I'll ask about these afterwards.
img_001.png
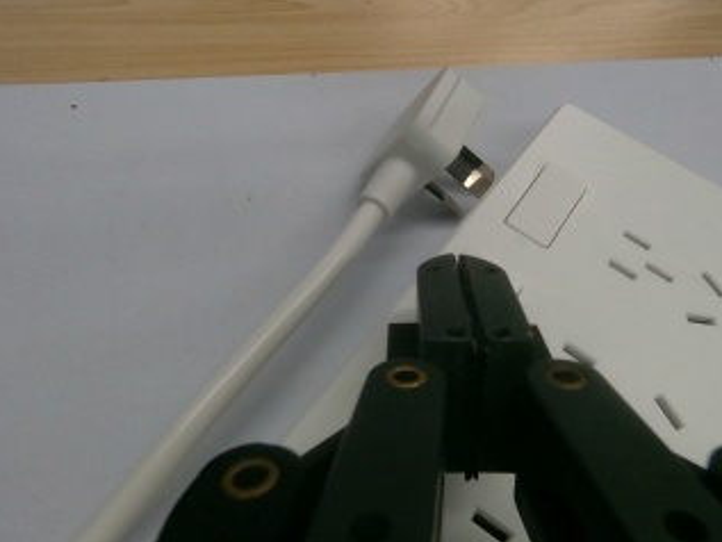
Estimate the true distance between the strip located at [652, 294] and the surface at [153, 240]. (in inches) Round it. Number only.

5

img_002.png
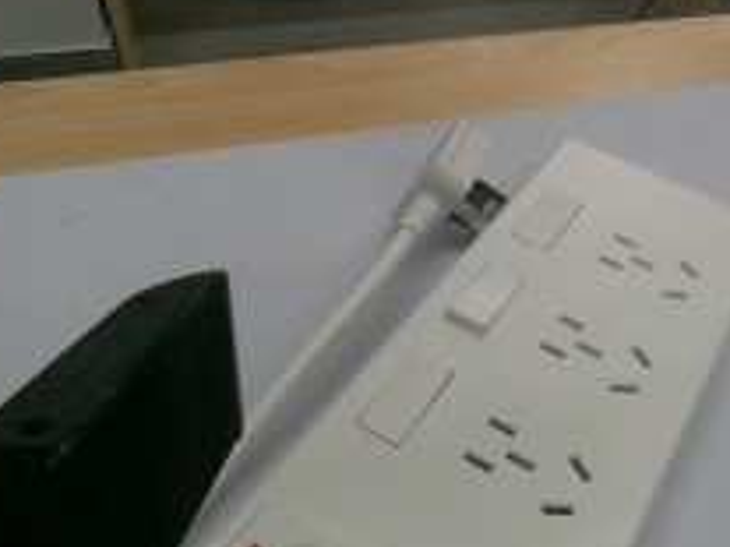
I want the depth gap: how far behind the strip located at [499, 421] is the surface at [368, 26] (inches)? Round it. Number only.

55

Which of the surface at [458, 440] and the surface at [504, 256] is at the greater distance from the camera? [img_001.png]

surface at [504, 256]

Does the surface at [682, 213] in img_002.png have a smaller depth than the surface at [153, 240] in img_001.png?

no

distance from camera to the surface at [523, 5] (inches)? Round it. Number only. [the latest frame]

67

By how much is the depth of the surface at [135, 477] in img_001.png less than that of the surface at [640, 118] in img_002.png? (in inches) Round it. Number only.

10

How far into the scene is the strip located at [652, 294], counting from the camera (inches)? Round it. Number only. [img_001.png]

5

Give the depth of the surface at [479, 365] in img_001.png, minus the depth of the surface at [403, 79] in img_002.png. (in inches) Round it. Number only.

-13

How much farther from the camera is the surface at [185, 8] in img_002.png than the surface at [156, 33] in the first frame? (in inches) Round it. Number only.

55

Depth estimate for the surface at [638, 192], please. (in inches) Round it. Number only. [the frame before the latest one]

6

